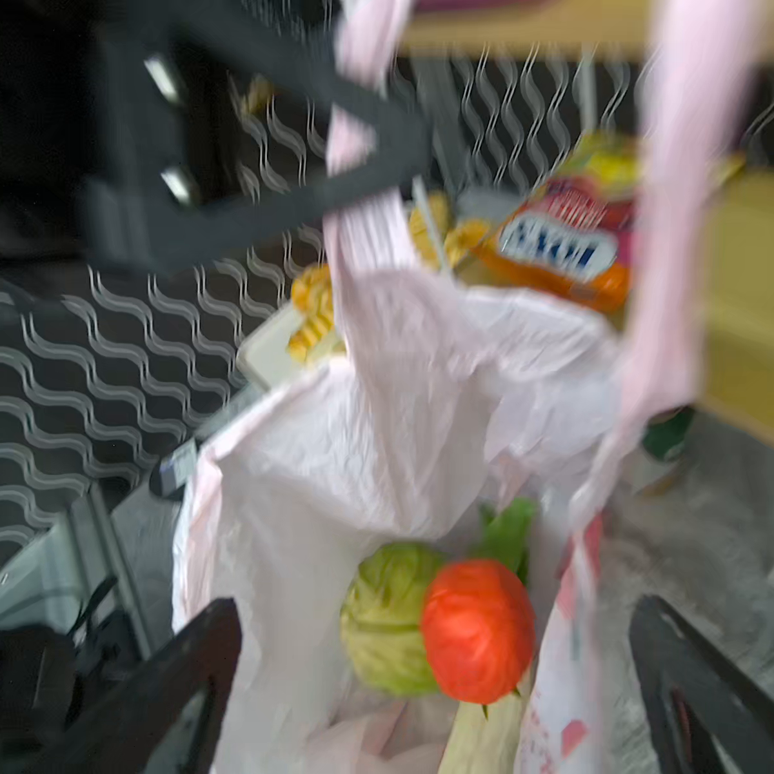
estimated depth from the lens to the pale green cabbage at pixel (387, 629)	0.280 m.
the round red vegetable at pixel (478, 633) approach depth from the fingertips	0.079 m.
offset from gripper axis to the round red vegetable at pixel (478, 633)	0.024 m to the right, 0.120 m down.
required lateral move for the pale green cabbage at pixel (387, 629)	Left.
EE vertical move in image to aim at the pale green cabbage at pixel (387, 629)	Down.
